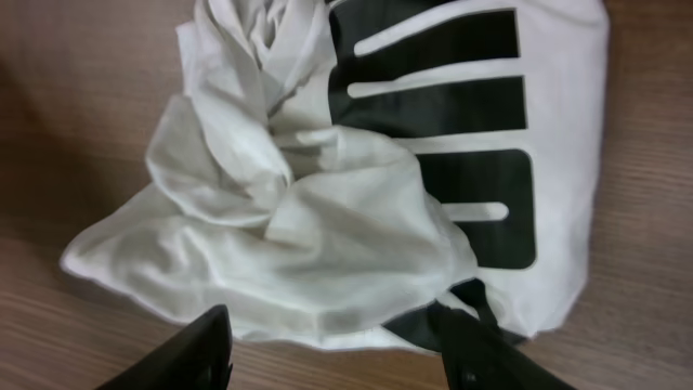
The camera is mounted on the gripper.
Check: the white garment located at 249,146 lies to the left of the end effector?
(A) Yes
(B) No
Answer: A
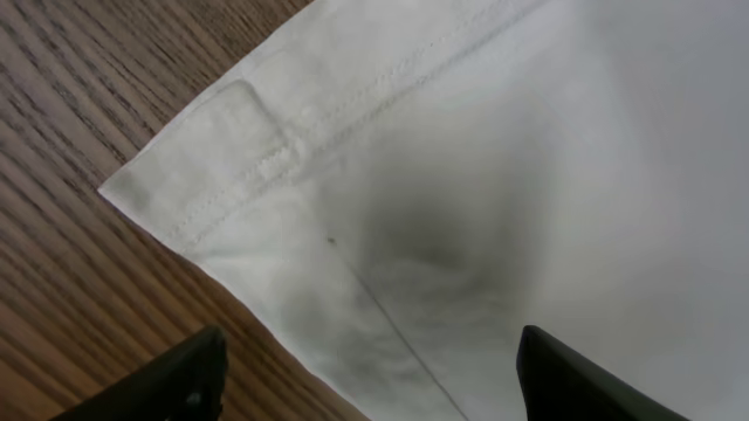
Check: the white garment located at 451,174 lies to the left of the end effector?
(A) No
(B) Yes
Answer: A
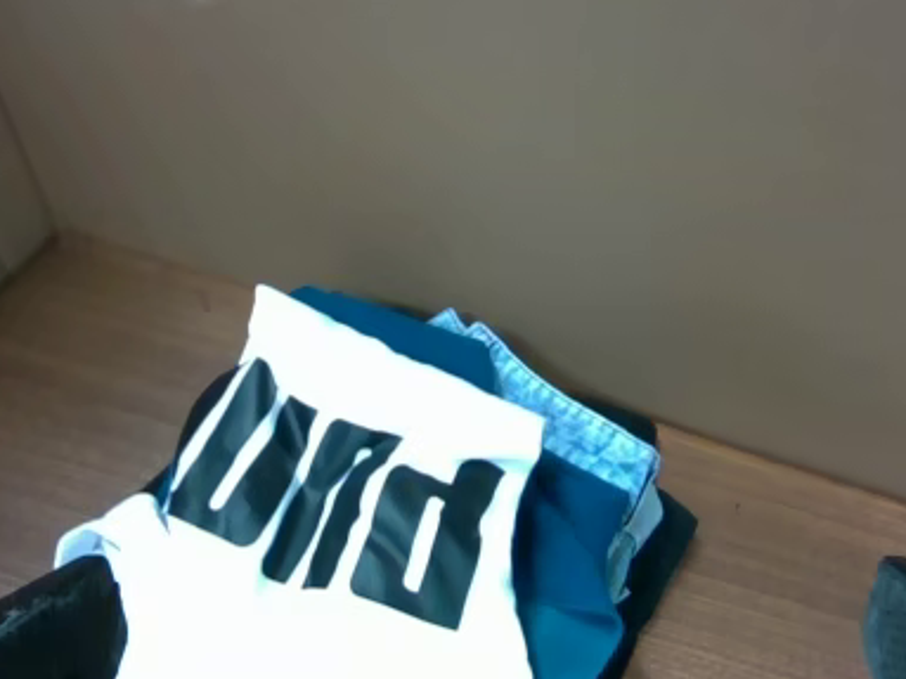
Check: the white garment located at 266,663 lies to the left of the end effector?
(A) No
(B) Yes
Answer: B
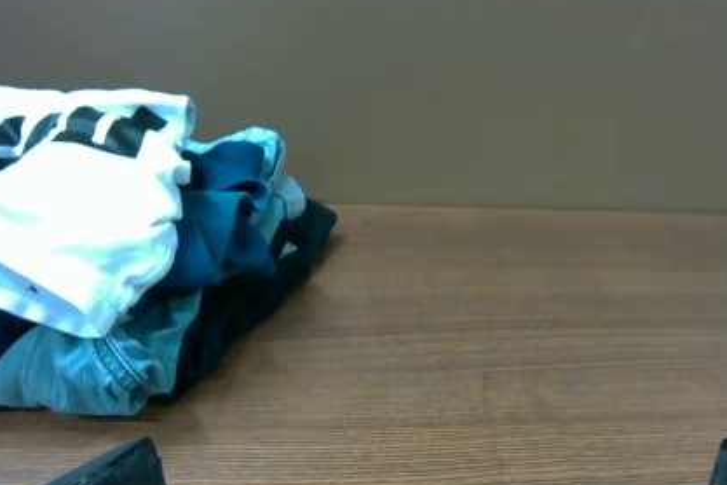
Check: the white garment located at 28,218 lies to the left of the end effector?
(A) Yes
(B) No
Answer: A
